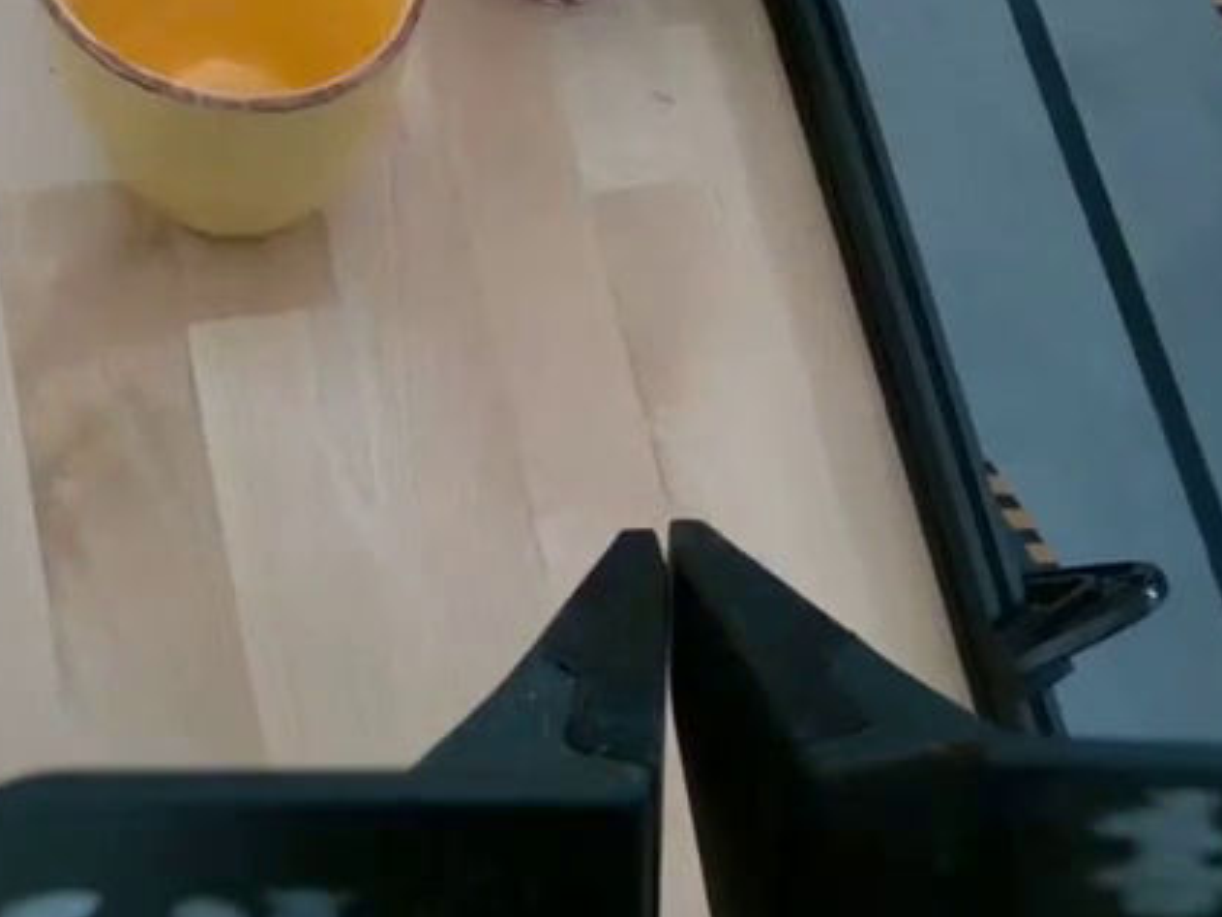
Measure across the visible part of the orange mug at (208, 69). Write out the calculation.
Actual span ≈ 7.7 cm
Endpoints: (62, 69), (399, 69)
Span in the image = 399 - 62 = 337 px
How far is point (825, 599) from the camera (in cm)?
32.9
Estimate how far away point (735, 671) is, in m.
0.07
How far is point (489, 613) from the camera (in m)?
0.29
